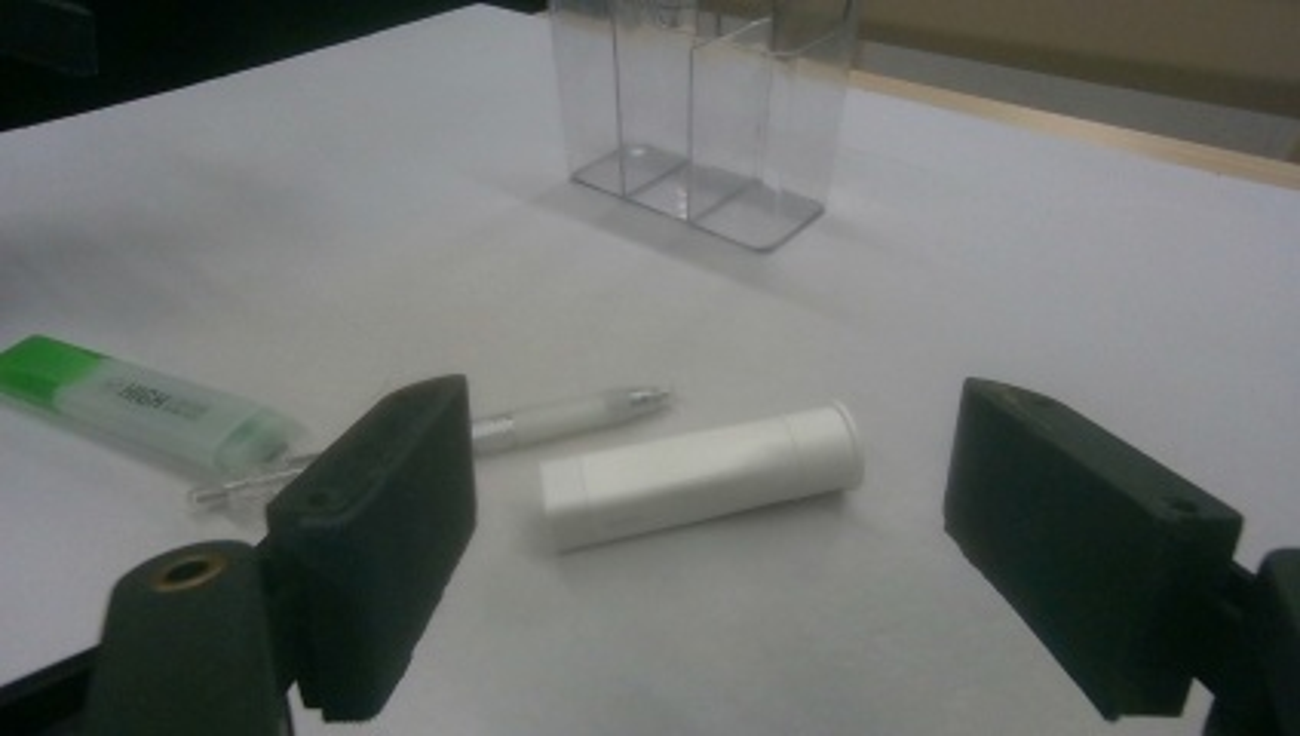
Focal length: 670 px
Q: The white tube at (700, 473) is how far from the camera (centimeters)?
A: 18.0 centimeters
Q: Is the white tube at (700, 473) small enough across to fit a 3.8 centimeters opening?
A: yes
